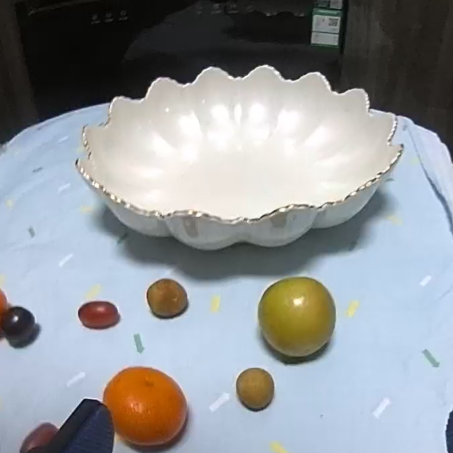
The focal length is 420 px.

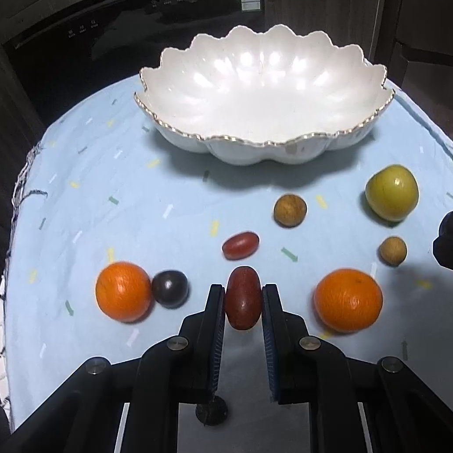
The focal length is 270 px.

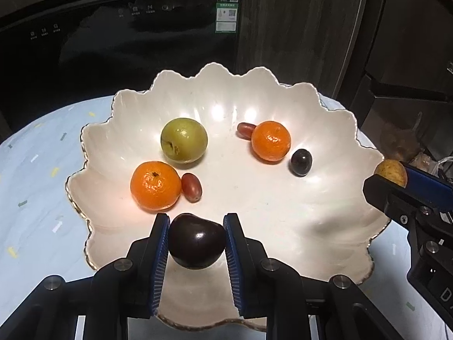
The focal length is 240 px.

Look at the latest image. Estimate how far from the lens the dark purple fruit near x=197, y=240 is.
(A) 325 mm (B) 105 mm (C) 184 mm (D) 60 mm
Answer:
(B) 105 mm
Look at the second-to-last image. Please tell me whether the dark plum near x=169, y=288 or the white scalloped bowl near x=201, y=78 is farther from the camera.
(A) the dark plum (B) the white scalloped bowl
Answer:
(B) the white scalloped bowl
